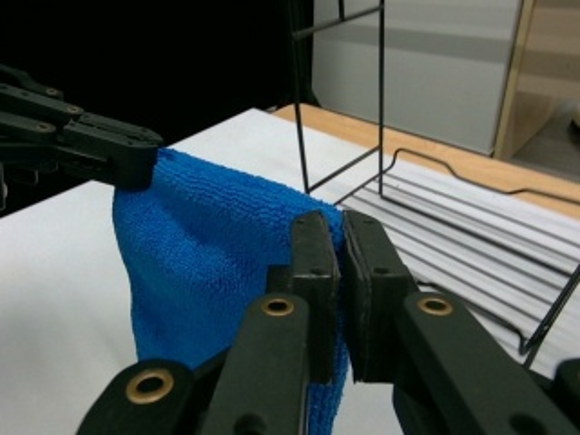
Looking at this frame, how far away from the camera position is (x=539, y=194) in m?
0.429

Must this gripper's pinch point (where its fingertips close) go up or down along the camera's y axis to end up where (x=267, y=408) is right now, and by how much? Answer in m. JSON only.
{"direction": "down", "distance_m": 0.016}

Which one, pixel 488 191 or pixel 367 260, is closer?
pixel 367 260

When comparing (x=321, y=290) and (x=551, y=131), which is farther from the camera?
(x=551, y=131)

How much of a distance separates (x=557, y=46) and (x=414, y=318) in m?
1.487

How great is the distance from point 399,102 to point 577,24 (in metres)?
0.650

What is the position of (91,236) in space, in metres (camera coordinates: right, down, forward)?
(-0.220, 0.021, 0.439)

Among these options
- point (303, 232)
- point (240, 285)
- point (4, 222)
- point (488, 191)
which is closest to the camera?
point (303, 232)

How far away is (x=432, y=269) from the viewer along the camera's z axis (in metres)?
0.339

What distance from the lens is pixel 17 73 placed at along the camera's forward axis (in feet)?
0.678

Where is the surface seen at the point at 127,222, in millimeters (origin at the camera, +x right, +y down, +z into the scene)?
(-77, 2, 188)

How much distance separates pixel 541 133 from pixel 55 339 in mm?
1958

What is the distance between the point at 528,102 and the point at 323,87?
2.841ft

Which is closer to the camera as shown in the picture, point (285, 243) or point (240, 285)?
point (285, 243)

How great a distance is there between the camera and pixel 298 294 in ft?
0.249

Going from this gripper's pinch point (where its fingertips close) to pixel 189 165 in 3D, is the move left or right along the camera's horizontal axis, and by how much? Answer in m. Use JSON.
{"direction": "left", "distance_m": 0.056}

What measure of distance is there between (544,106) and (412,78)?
0.600m

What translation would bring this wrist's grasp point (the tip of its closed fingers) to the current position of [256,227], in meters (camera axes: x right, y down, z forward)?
(-0.021, -0.003, 0.011)

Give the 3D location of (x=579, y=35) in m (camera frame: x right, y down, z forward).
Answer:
(0.854, -0.538, 1.139)

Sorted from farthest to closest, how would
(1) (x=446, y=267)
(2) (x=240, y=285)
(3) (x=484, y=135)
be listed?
1. (3) (x=484, y=135)
2. (1) (x=446, y=267)
3. (2) (x=240, y=285)

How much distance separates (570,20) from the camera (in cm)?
113.7

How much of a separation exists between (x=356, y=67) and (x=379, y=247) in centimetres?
174.4

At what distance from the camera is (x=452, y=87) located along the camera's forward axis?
1.451 m

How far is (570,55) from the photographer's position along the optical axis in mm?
1175

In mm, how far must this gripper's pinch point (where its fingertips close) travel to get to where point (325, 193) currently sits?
344

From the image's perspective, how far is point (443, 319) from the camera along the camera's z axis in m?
0.065

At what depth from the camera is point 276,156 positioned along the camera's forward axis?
1.758 feet
